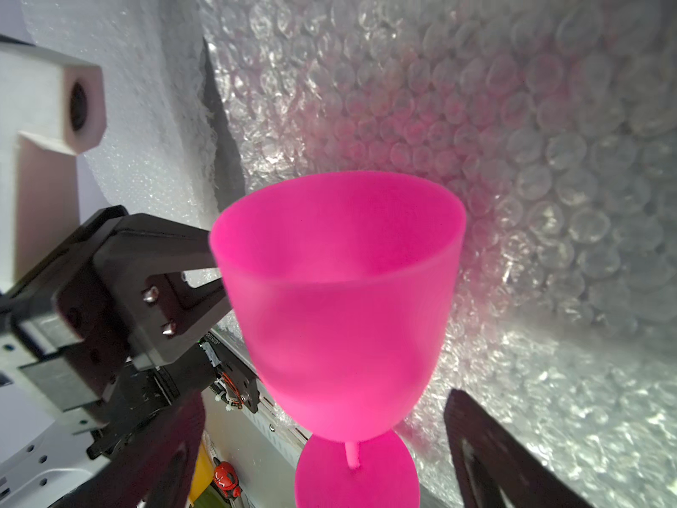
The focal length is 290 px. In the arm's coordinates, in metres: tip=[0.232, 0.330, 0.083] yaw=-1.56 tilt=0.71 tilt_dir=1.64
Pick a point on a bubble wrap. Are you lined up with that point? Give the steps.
Bubble wrap: at (555, 106)
Going straight down, the gripper lands at: (323, 409)
Gap right in the image ≈ 0.030 m
Gap up in the image ≈ 0.085 m
Image right, in the arm's axes = (cos(yaw), sin(yaw)) = (cos(-1.56), sin(-1.56)) = (0.011, -1.000)
Image up, in the arm's axes = (-sin(yaw), cos(yaw)) = (1.000, 0.011)
Move = gap right × image right + gap up × image up = 0.030 × (0.011, -1.000) + 0.085 × (1.000, 0.011) = (0.085, -0.029) m
Goal = tip + move = (0.232, 0.330) + (0.085, -0.029) = (0.317, 0.301) m
Distance to move = √(0.085² + (-0.029)²) = 0.090 m
Lined up (within 0.02 m)? 0.090 ≥ 0.02, so no
